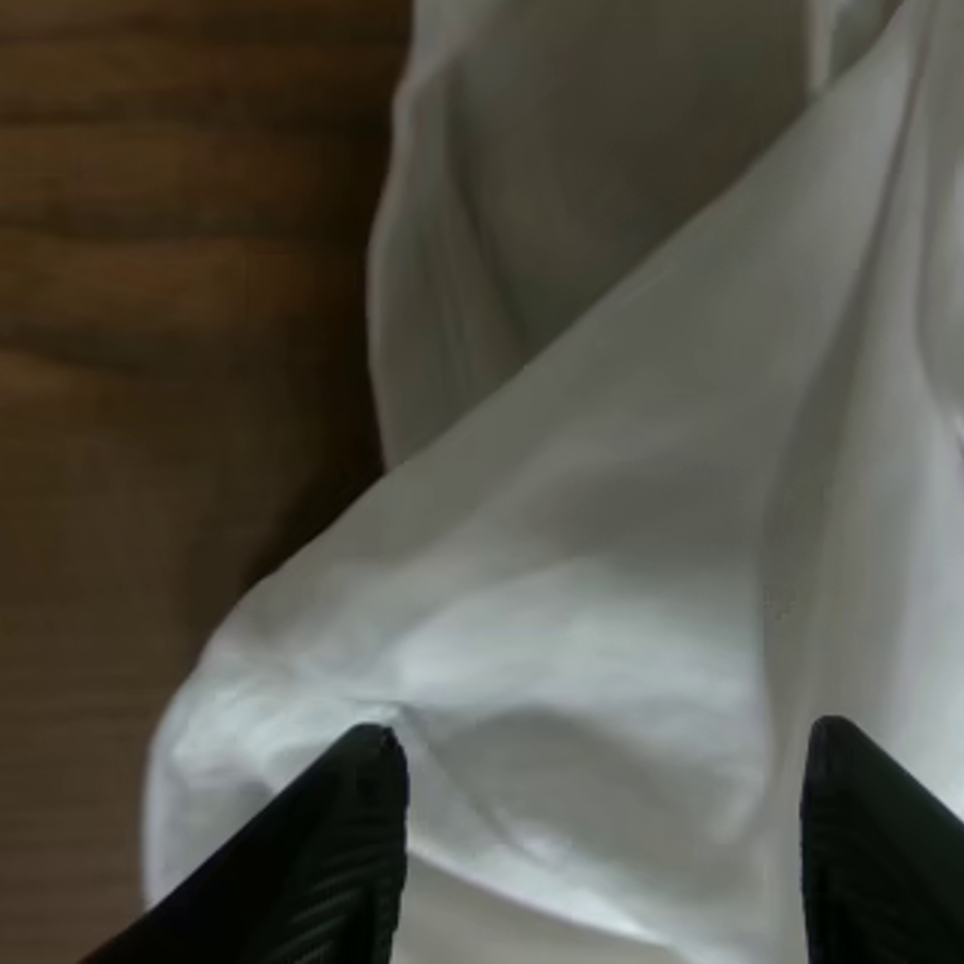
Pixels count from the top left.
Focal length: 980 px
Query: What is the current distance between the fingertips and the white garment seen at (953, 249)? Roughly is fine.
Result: Roughly 83 millimeters
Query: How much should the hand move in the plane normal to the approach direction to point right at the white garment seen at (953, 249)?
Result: 50 millimeters right and 37 millimeters up
